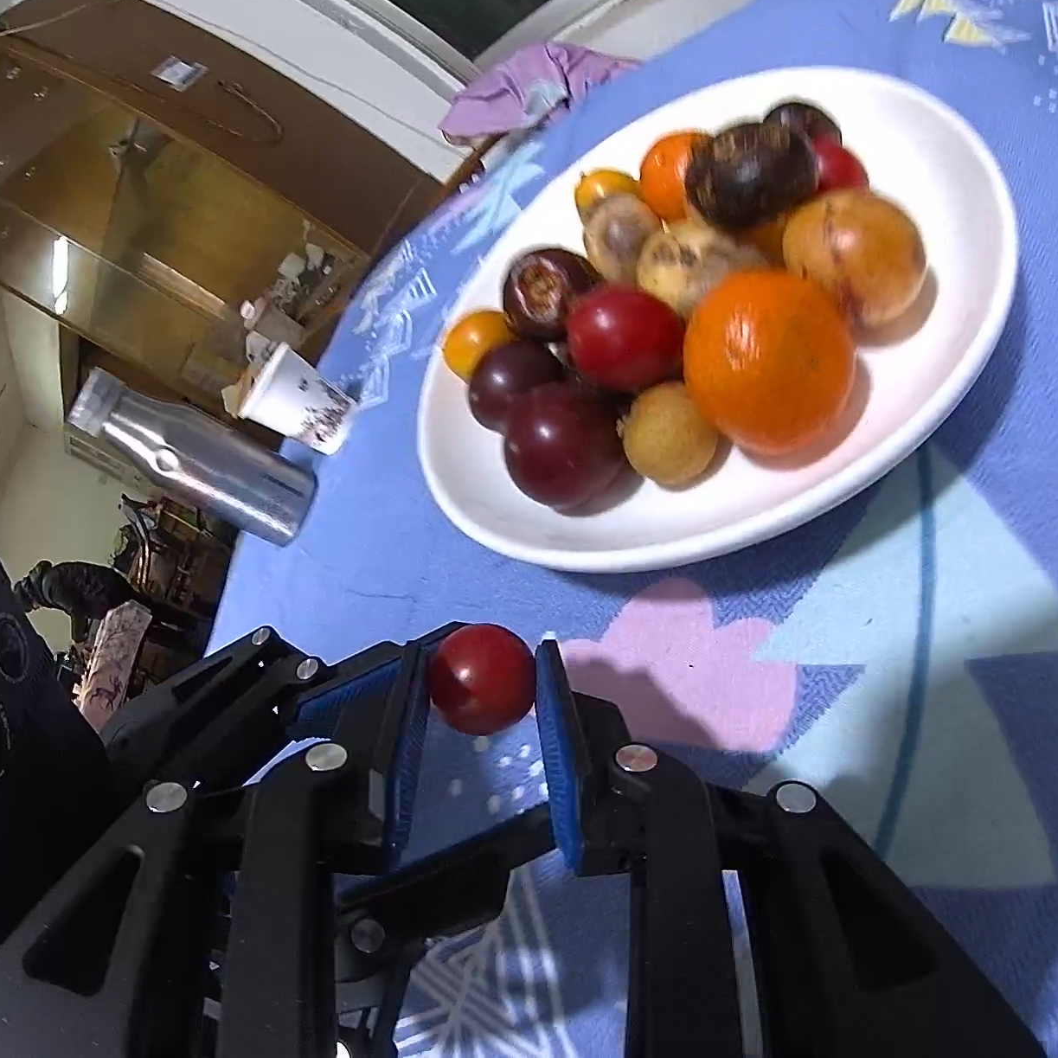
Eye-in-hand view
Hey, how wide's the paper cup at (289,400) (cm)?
5.7 centimetres.
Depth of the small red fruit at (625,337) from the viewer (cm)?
13.5 centimetres.
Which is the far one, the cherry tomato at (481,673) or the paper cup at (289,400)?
The paper cup.
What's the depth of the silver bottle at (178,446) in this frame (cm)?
36.1 centimetres.
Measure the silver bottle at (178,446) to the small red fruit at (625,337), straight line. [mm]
355 millimetres.
